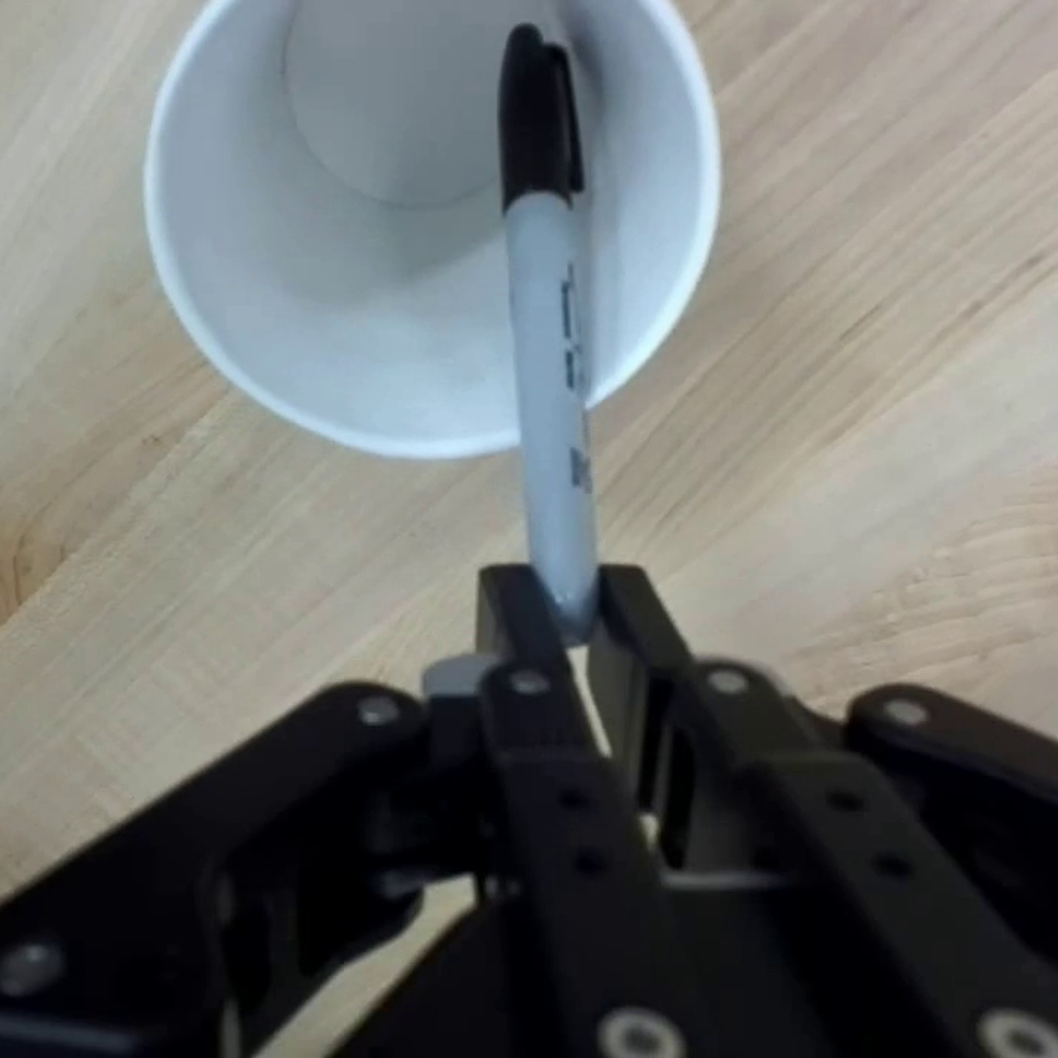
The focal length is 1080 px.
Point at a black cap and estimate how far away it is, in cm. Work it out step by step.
Position in the image: (541, 130)
Edges: (498, 117), (575, 110)
Span in the image = sqrt((575 - 498)^2 + (117 - 110)^2) = 77 px
Actual span ≈ 1.3 cm
Distance = focal length * actual span / span in the image = 1080 * 1.3 / 77 = 18.2 cm
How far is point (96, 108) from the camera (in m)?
0.28
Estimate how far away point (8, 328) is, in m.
0.31
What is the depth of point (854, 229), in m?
0.27
